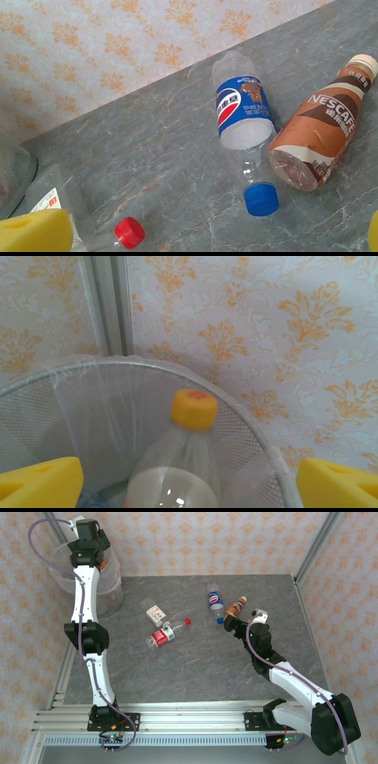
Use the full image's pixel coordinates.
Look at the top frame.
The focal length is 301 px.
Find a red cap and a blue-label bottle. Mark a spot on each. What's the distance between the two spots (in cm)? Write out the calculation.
Red cap: pixel (130, 232), depth ≈ 31.6 cm
Blue-label bottle: pixel (240, 110), depth ≈ 33.5 cm
Offset in the image plane ≈ 17.6 cm
Depth offset = 33.5 − 31.6 = 1.9 cm
Total distance = √(offset in the image plane² + depth offset²) = √(17.6² + 1.9²) = 17.7 cm
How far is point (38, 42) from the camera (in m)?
0.56
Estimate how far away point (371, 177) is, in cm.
27.1
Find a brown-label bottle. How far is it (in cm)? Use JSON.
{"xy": [325, 130], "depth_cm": 26.1}
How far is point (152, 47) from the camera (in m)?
0.56
